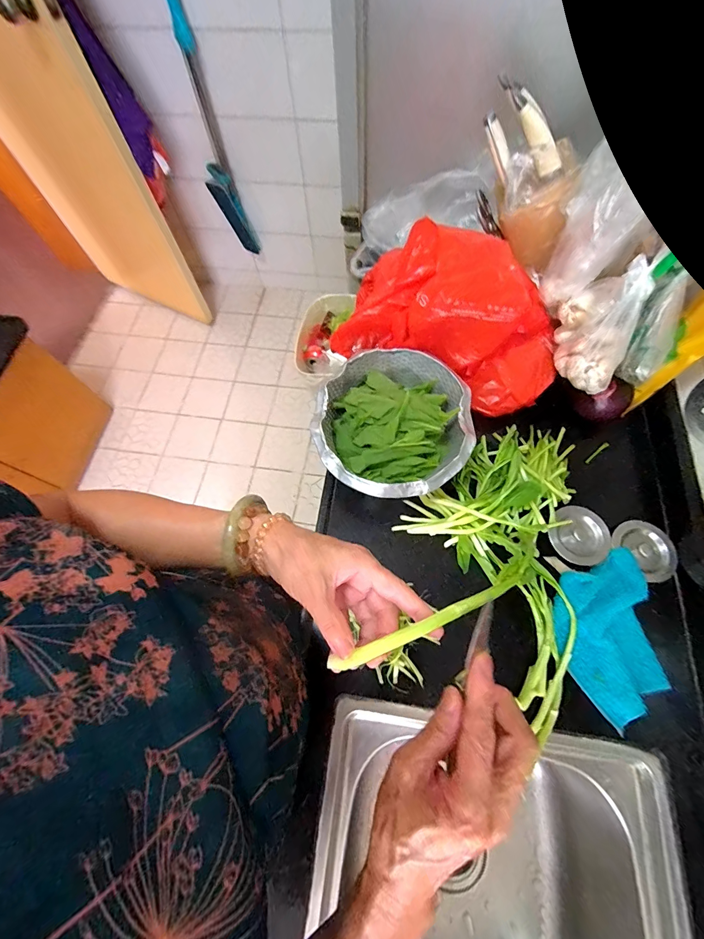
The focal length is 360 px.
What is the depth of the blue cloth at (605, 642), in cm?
48.2
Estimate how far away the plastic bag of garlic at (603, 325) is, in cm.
48.3
